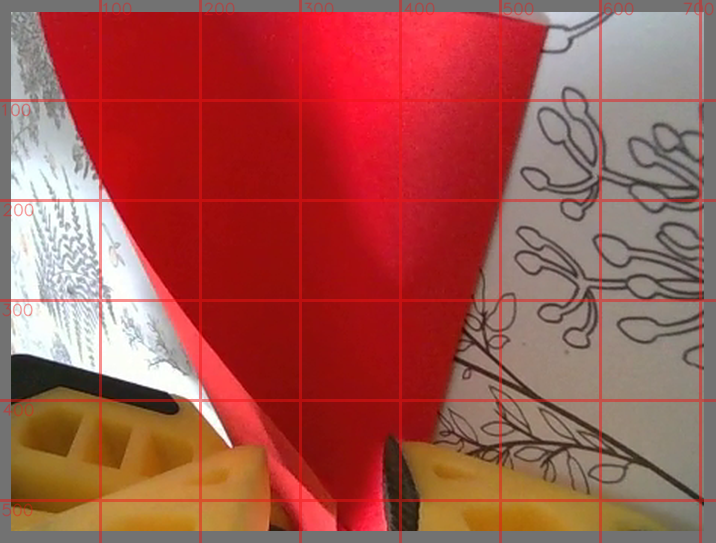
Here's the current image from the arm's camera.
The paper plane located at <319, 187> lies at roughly ninety-five millimetres from the camera.
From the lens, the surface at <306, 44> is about eighty-nine millimetres away.
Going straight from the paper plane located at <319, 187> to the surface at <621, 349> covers fifty millimetres.
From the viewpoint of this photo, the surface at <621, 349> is sixty-nine millimetres away.
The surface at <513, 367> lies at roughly eighty-two millimetres from the camera.
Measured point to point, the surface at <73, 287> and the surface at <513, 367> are two hundred forty-six millimetres apart.
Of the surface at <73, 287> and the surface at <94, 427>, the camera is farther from the surface at <73, 287>.
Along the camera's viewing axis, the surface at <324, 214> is ninety-six millimetres out.
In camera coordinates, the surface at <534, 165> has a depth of seventy-one millimetres.
